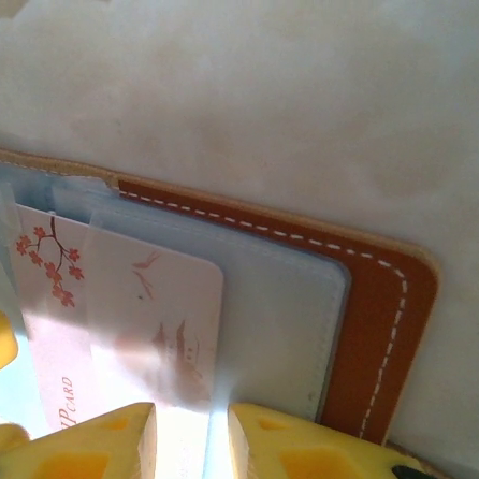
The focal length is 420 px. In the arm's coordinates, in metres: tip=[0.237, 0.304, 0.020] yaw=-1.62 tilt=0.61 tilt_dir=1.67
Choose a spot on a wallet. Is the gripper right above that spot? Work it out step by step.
Wallet: pixel (327, 305)
Spot straight below the gripper: (205, 409)
Gap right in the image ≈ 0.021 m
Gap up in the image ≈ 0.036 m
Image right, in the arm's axes = (cos(yaw), sin(yaw)) = (cos(-1.62), sin(-1.62)) = (-0.049, -0.999)
Image up, in the arm's axes = (-sin(yaw), cos(yaw)) = (0.999, -0.049)
Move = gap right × image right + gap up × image up = 0.021 × (-0.049, -0.999) + 0.036 × (0.999, -0.049) = (0.035, -0.023) m
Goal = tip + move = (0.237, 0.304) + (0.035, -0.023) = (0.272, 0.281) m
Length of the move = √(0.035² + (-0.023)²) = 0.042 m
Lined up (within 0.02 m)? 0.042 ≥ 0.02, so no
